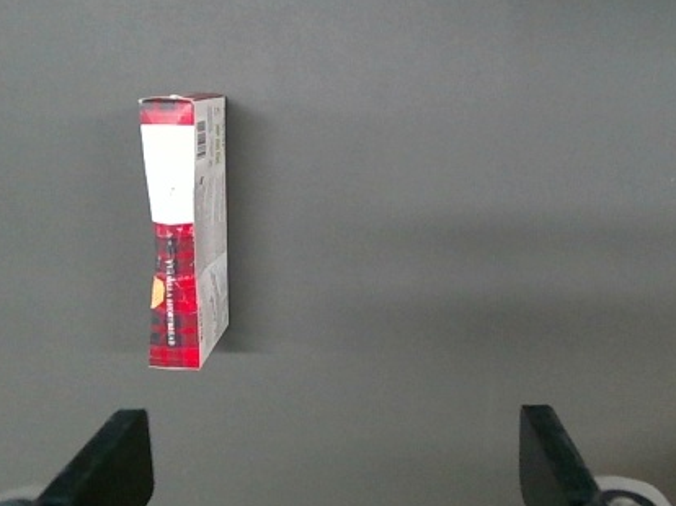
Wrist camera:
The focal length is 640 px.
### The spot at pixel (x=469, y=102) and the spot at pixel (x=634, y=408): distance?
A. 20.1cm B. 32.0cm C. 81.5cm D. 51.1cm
B. 32.0cm

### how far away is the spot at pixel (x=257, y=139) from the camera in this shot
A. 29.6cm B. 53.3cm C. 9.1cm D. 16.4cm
B. 53.3cm

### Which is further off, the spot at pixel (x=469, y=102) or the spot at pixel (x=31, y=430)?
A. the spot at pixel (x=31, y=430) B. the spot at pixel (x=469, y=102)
A. the spot at pixel (x=31, y=430)

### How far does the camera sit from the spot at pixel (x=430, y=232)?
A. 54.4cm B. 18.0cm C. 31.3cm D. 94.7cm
A. 54.4cm

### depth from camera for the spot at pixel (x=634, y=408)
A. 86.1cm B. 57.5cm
B. 57.5cm

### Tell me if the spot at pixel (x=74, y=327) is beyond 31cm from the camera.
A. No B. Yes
B. Yes

